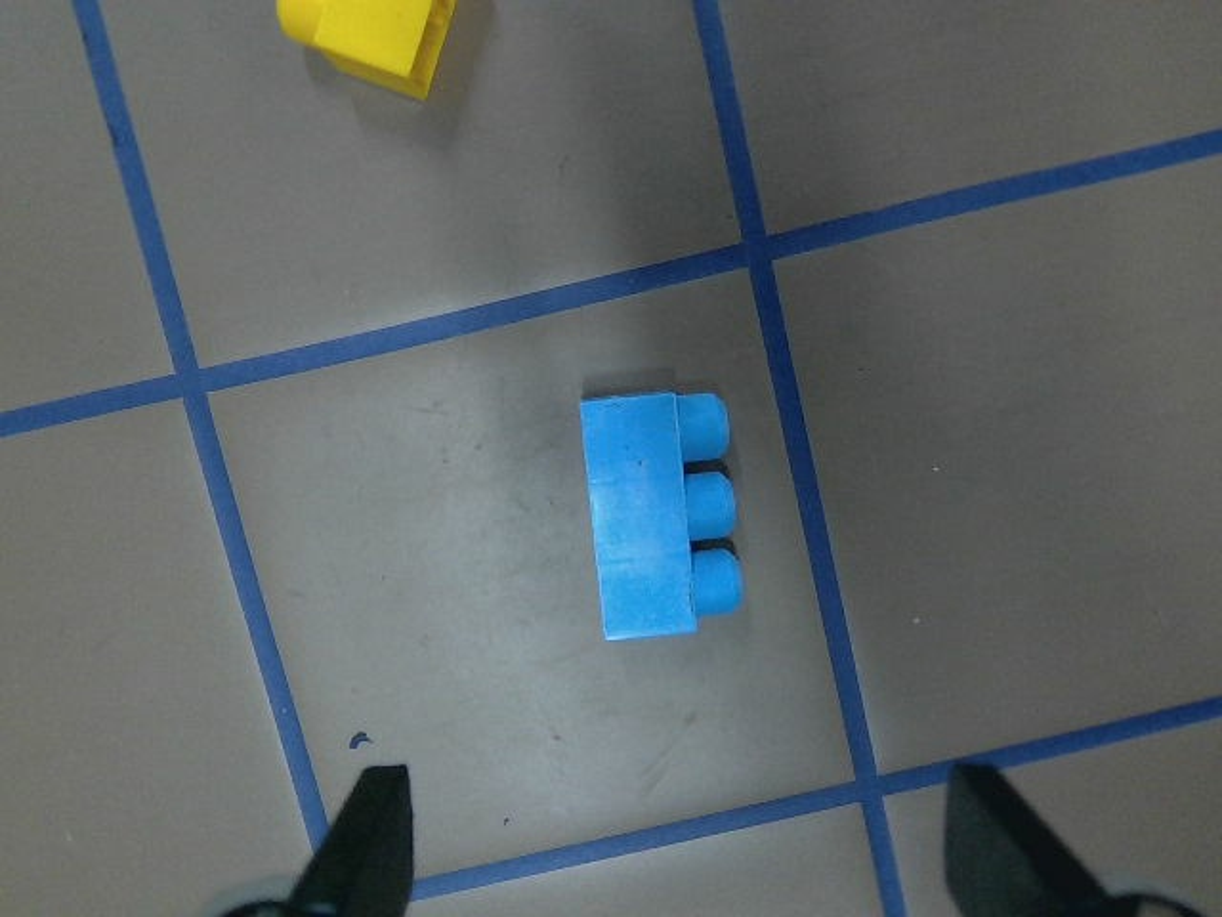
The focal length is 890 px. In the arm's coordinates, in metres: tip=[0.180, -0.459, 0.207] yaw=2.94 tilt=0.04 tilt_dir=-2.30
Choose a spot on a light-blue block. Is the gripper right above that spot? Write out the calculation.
Light-blue block: pixel (652, 507)
Where the gripper would land: (641, 573)
Gap right in the picture ≈ 0.004 m
Gap up in the picture ≈ 0.025 m
Picture right, in the arm's axes = (cos(yaw), sin(yaw)) = (cos(2.94), sin(2.94)) = (-0.980, 0.200)
Picture up, in the arm's axes = (-sin(yaw), cos(yaw)) = (-0.200, -0.980)
Move = gap right × picture right + gap up × picture up = 0.004 × (-0.980, 0.200) + 0.025 × (-0.200, -0.980) = (-0.009, -0.024) m
Goal = tip + move = (0.180, -0.459) + (-0.009, -0.024) = (0.171, -0.483) m
Distance to move = √((-0.009)² + (-0.024)²) = 0.026 m
Lined up (within 0.02 m)? 0.026 ≥ 0.02, so no
